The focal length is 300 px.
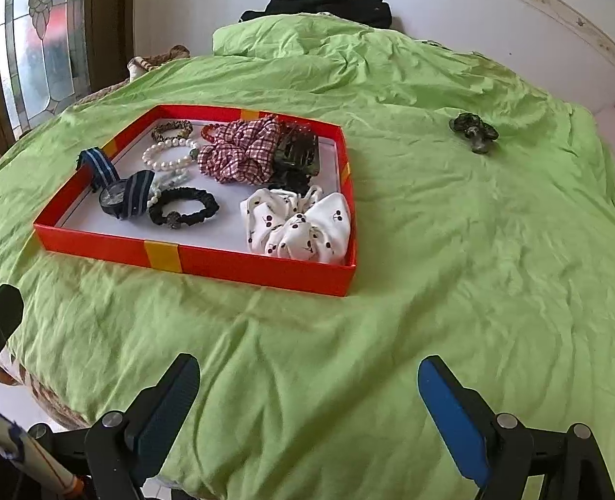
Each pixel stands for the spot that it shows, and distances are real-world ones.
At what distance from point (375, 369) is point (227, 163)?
21.1 centimetres

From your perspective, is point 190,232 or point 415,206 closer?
point 190,232

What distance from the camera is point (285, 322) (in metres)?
0.18

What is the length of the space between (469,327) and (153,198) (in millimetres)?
274

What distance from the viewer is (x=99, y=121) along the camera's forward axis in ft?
1.15

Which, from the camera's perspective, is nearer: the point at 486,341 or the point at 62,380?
the point at 62,380

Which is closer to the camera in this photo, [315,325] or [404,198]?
[315,325]

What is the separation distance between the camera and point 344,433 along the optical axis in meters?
0.14

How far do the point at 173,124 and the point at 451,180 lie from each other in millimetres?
387

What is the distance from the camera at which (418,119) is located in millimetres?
517

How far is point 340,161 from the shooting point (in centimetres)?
33.3

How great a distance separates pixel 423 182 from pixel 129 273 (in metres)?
0.34

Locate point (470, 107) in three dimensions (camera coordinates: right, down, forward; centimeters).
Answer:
(36.2, -32.8, 54.4)

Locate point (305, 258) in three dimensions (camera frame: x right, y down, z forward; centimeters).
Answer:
(-0.1, 0.5, 19.0)

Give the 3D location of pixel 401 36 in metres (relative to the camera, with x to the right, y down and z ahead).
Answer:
(0.222, -0.521, 0.560)

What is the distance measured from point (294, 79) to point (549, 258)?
55.3 centimetres

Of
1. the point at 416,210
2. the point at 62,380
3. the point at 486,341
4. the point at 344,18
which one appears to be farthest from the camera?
the point at 344,18

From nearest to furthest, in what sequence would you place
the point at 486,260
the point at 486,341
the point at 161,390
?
the point at 161,390
the point at 486,341
the point at 486,260

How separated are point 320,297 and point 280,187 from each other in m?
0.10

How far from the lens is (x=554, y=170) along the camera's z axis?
48.6 centimetres

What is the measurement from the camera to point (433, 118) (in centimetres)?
53.1

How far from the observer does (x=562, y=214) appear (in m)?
0.40

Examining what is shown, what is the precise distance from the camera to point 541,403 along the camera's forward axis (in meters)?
0.15
